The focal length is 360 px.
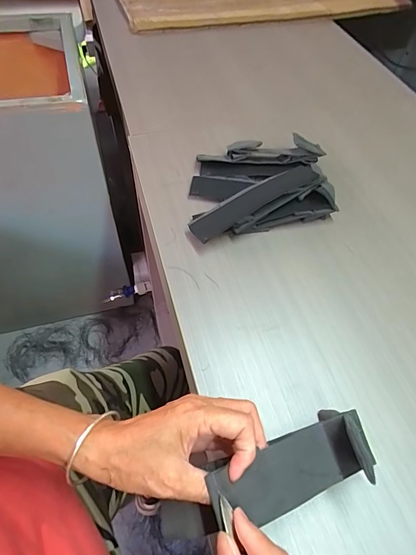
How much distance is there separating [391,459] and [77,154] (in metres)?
0.750

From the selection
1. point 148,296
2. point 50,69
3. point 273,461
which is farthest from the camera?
point 148,296

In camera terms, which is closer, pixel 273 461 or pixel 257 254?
pixel 273 461

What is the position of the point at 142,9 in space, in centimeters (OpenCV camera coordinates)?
(-15.8, -64.4, 85.5)

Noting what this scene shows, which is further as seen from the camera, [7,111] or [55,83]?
[55,83]

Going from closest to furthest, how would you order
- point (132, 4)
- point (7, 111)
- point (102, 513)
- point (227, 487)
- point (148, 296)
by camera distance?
1. point (227, 487)
2. point (102, 513)
3. point (7, 111)
4. point (132, 4)
5. point (148, 296)

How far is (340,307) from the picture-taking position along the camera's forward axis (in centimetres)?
45.5

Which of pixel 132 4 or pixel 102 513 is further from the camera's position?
pixel 132 4

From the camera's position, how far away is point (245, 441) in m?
0.256

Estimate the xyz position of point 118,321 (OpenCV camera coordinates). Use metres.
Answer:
(-0.305, 0.149, 1.231)

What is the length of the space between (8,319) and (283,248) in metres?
1.005

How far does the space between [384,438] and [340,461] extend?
87 millimetres

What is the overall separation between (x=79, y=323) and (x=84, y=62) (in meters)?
1.776

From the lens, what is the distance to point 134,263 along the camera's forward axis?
3.750 ft

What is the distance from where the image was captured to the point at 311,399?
368 millimetres

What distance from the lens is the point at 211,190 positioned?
51.8 cm

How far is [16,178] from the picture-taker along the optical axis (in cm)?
78.0

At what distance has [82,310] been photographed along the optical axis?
4.007 feet

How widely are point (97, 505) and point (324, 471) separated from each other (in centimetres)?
25.6

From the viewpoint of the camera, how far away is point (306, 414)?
0.358 metres

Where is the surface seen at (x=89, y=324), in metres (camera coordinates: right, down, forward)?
(-0.397, 0.159, 1.215)

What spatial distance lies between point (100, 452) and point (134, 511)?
824 millimetres

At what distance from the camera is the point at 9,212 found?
861mm
